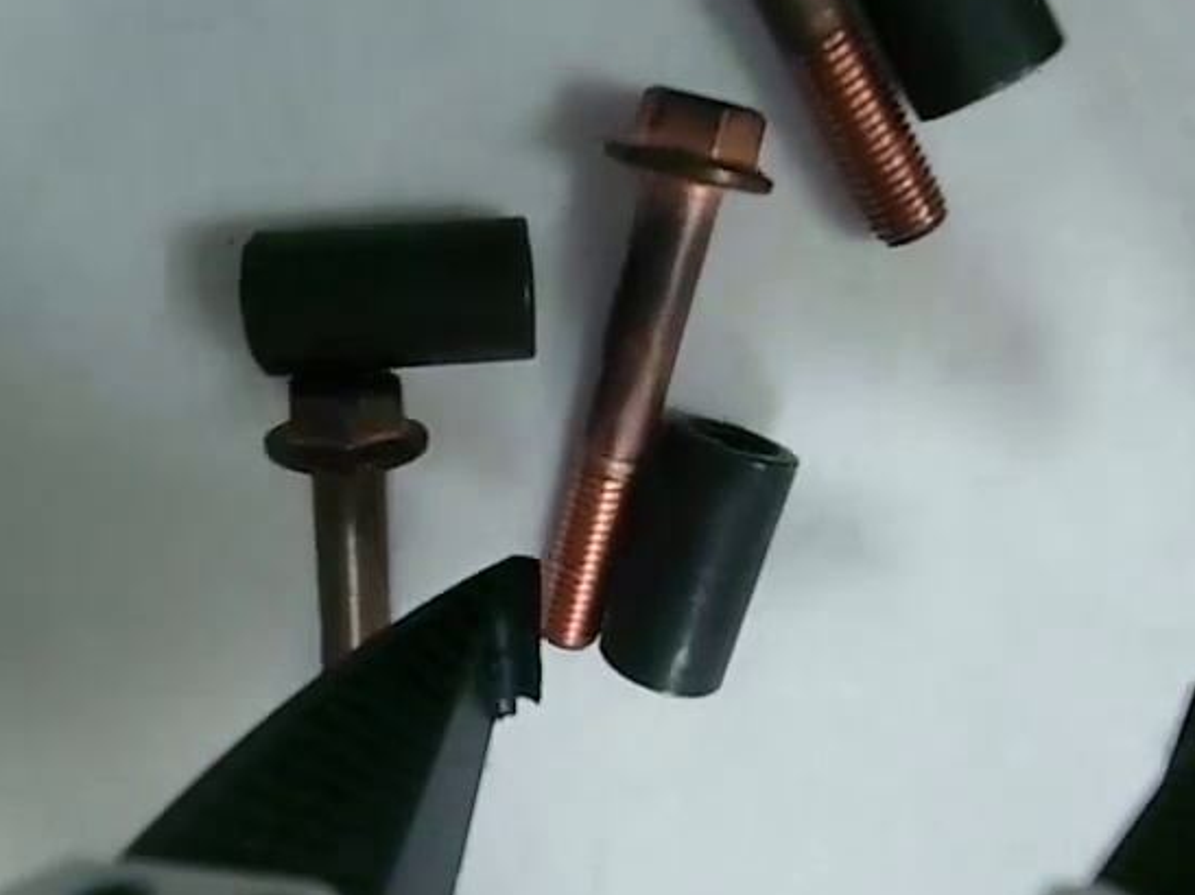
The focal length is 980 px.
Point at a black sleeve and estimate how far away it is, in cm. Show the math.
Pixel: (697, 553)
Opposite edges: (642, 684), (734, 427)
Size in the image = √((734 - 642)² + (684 - 427)²) = 273 px
True size ≈ 3.7 cm
Depth = focal length · true size / size in the image = 980 · 3.7 / 273 = 13.3 cm
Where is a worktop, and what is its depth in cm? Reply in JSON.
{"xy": [149, 62], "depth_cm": 12.3}
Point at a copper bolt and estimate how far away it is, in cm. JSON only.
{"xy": [654, 356], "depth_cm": 12.5}
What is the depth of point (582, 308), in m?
0.132
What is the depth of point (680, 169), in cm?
11.4
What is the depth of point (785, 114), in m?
0.126
